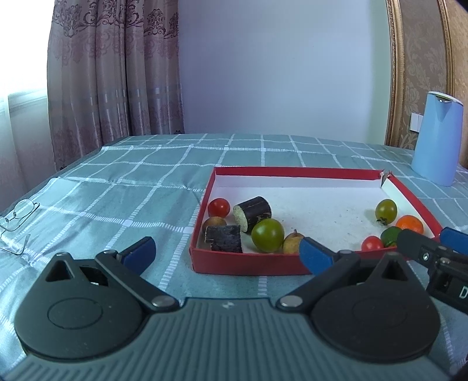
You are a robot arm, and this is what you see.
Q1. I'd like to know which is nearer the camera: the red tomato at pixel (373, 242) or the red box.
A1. the red tomato

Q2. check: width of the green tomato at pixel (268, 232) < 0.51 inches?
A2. no

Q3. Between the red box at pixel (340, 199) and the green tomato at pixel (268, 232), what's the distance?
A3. 7 inches

